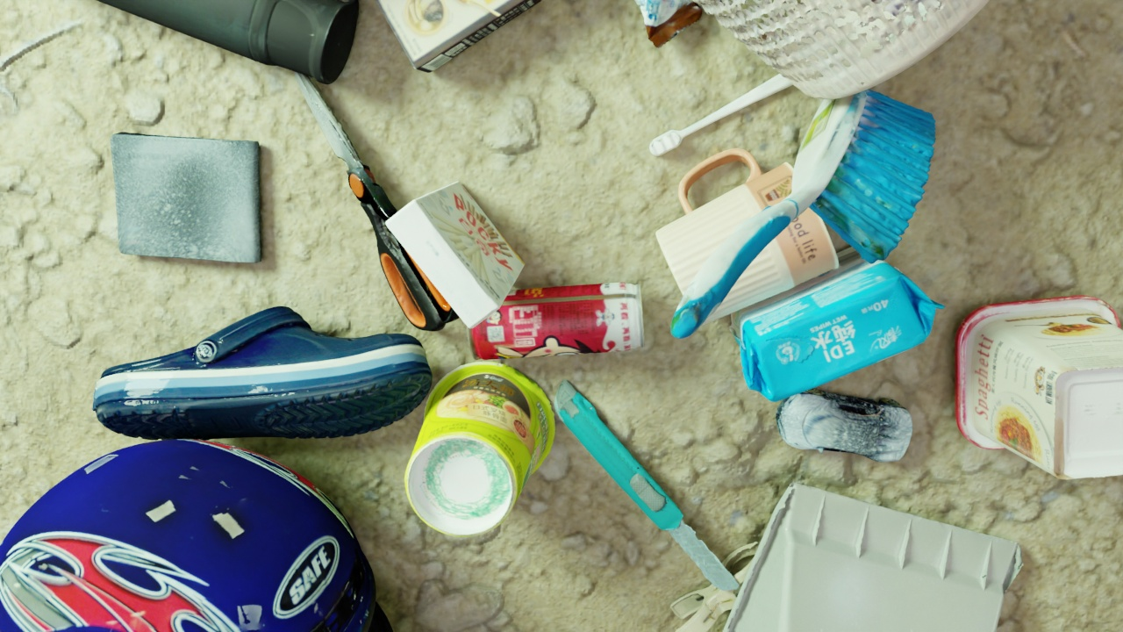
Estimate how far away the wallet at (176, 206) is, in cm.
64.1
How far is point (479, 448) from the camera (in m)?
0.56
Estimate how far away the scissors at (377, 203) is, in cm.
60.3
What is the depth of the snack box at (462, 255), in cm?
56.2
